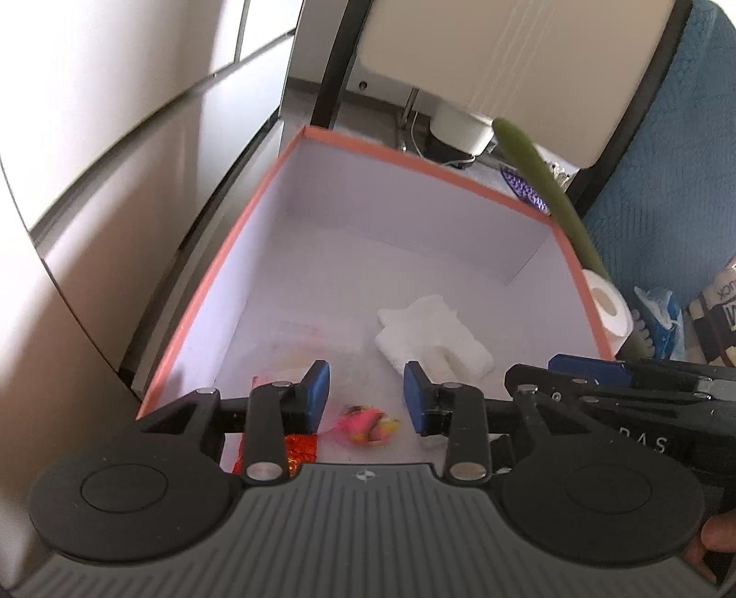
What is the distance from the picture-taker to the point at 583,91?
274 mm

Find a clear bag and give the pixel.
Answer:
[303, 342]

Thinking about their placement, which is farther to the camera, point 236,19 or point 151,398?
point 236,19

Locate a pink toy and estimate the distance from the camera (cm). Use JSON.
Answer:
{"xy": [365, 423], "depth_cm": 24.8}

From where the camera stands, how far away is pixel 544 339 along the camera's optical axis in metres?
0.34

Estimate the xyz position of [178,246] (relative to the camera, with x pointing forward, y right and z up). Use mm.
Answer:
(396, -243, 60)

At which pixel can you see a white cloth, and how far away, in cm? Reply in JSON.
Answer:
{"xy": [430, 340], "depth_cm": 32.2}

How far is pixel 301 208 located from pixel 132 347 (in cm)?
25.1

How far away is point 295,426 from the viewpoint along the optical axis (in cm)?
9.7

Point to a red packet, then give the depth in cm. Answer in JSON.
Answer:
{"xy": [301, 453], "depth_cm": 22.7}

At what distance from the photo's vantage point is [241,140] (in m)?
0.52

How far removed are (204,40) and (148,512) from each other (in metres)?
0.38

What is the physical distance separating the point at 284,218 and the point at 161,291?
18.6cm

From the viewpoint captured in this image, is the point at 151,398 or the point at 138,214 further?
the point at 138,214

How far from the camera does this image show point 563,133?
1.021 feet

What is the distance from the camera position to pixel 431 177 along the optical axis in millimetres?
337

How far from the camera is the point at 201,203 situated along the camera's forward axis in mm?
433

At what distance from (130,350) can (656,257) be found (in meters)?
0.70

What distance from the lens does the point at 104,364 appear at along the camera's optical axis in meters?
0.26

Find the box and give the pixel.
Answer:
(464, 177)

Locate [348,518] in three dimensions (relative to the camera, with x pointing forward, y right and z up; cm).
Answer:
(5.0, -0.4, -3.7)

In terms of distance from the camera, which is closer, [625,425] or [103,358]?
[625,425]

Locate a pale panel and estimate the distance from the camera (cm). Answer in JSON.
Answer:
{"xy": [506, 55], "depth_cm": 27.0}
